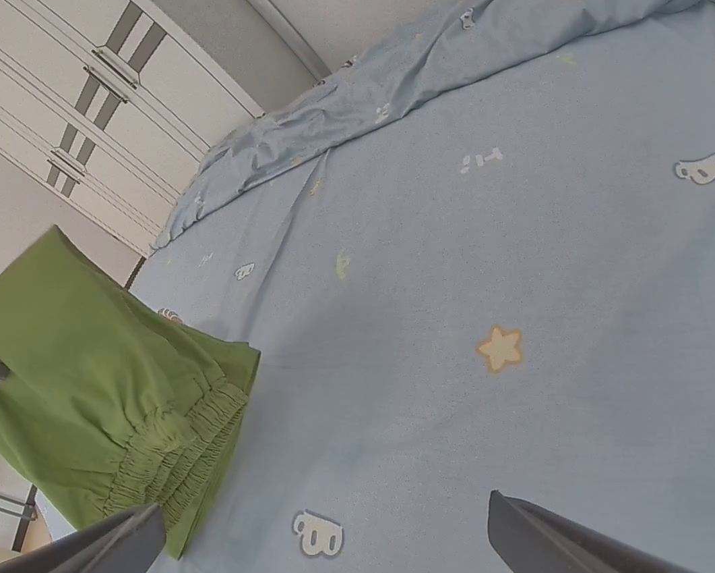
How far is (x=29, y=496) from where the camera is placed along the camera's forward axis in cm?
196.6

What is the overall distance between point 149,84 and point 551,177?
1496mm

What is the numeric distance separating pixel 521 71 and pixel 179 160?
150.9cm

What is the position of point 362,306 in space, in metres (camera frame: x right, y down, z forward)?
(0.006, 0.021, 0.363)

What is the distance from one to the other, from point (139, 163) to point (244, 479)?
69.93 inches

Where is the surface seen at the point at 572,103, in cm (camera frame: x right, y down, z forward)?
(25.5, -21.9, 36.5)

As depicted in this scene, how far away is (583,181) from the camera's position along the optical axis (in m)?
0.295

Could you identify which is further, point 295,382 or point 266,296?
point 266,296

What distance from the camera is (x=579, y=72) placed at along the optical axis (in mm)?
393

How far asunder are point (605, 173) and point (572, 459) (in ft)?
0.825

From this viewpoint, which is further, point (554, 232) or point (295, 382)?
point (295, 382)

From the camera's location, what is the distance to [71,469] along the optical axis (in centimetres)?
20.5

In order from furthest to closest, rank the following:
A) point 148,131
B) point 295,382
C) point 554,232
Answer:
1. point 148,131
2. point 295,382
3. point 554,232

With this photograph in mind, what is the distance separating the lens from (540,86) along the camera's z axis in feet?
1.383

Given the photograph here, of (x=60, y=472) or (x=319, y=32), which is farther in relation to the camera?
(x=319, y=32)

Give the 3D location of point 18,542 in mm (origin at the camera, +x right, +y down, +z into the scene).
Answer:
(-3087, 2260, 1744)

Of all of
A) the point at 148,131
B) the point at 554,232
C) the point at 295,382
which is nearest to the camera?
the point at 554,232

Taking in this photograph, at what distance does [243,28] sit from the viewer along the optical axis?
1254 mm

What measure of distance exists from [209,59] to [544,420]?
1.416 meters

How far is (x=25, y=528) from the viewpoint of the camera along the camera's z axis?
72.35 inches

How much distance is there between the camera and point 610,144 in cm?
29.9

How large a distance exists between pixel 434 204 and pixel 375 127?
0.969 ft

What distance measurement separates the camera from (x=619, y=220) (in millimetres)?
252
